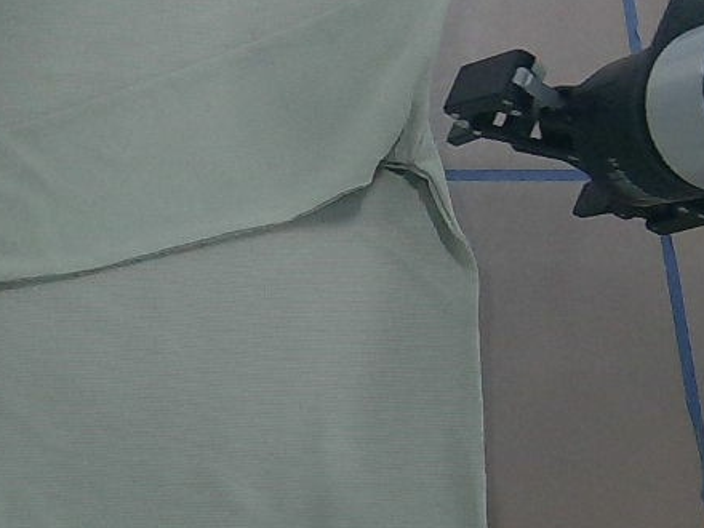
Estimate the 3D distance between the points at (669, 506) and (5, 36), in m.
0.636
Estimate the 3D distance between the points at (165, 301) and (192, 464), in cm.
12.8
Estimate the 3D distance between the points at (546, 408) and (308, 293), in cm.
19.6
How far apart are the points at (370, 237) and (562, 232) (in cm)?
15.4
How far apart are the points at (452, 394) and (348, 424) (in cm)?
8.1
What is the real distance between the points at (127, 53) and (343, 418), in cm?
35.6
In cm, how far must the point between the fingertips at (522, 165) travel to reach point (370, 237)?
21.3
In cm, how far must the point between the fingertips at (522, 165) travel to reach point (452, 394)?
21.5
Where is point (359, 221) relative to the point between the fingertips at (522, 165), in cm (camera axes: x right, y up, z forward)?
-6.7, -1.8, 20.7
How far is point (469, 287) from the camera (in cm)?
86.1
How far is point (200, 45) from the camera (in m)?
0.938
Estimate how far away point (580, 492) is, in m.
0.814
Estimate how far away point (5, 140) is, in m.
0.900
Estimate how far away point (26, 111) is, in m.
0.912
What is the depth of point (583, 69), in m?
0.938
